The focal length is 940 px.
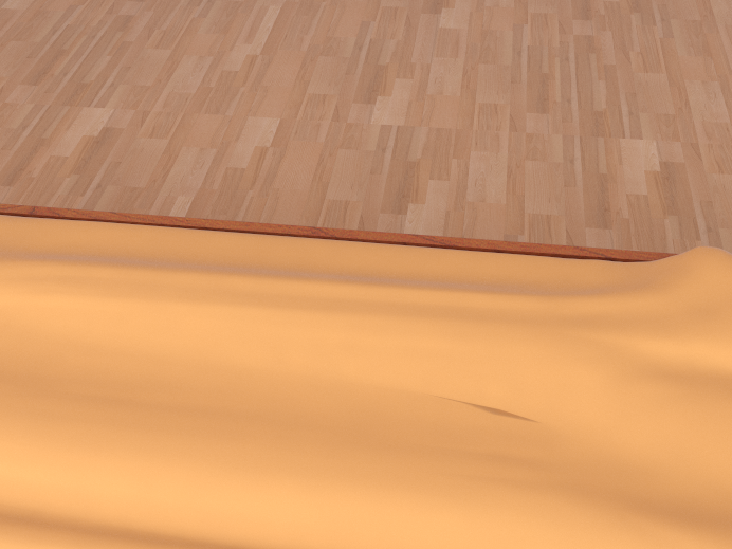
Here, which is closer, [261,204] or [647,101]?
[261,204]

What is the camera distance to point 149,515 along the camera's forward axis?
0.85 m

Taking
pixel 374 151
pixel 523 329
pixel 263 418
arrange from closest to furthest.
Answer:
pixel 263 418 < pixel 523 329 < pixel 374 151

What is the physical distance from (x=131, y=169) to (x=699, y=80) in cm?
123

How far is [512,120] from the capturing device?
6.39 feet

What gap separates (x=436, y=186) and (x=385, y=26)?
664 millimetres

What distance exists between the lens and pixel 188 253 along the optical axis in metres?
1.16

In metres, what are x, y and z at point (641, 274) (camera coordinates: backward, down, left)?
(-1.11, 0.00, -0.32)

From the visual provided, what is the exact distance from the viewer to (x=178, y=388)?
0.97 meters

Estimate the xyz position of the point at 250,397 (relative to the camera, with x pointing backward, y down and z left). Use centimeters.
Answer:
(-96, 13, 12)

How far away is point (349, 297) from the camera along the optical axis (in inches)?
41.8

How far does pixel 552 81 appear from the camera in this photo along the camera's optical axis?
81.1 inches

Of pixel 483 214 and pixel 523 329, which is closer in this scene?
pixel 523 329

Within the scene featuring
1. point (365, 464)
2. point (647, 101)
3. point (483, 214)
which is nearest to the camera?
point (365, 464)

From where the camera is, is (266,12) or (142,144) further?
(266,12)

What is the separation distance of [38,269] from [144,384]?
0.77ft

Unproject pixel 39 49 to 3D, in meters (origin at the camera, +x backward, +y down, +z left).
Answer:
(-2.22, -0.54, 0.78)

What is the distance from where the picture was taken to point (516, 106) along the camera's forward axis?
6.52 ft

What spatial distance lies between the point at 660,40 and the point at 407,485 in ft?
5.42

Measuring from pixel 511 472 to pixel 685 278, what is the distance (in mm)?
358

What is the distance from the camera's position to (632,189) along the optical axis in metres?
1.76

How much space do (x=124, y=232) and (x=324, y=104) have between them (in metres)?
0.90

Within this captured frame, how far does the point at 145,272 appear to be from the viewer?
110 centimetres
